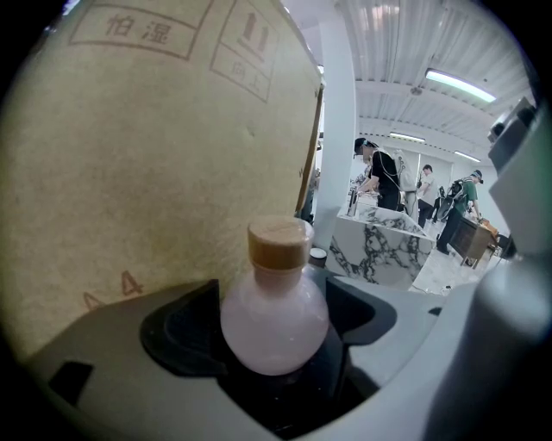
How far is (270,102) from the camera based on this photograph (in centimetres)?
8.2

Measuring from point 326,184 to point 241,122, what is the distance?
3.651 feet

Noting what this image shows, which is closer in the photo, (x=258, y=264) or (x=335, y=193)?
(x=258, y=264)

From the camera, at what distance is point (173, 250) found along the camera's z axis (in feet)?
0.193

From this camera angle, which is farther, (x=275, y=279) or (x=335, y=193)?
(x=335, y=193)

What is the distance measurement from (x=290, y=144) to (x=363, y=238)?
1.800ft

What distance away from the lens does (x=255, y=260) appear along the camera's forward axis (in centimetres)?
6.6

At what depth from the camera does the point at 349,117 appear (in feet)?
2.509

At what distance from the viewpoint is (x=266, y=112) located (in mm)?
84

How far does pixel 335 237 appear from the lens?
583mm

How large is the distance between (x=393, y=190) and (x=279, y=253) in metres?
1.617

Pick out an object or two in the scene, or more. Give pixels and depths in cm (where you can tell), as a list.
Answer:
- small round pale-pink bottle (274, 319): 6.5 cm
- cardboard box (147, 128)

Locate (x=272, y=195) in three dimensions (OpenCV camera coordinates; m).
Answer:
(-0.004, -0.026, 0.143)

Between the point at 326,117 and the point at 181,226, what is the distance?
1228 mm

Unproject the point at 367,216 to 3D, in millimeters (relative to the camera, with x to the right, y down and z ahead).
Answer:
(649, -18, 817)

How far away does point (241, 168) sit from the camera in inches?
3.37

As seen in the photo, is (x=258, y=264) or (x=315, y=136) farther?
(x=315, y=136)

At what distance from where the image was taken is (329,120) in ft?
2.785
